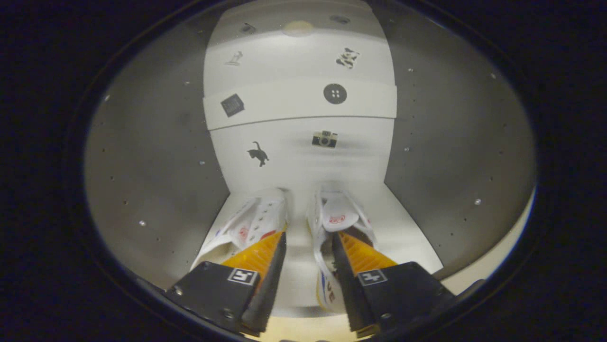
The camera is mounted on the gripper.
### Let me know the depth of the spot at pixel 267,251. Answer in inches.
about 4.0 in

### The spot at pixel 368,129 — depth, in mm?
about 197 mm

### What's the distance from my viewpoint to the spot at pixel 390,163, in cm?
about 22.0 cm

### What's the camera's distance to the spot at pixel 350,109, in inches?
about 7.0 in

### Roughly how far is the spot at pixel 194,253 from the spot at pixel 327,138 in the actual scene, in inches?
about 10.4 in

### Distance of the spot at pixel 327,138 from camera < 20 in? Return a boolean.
true

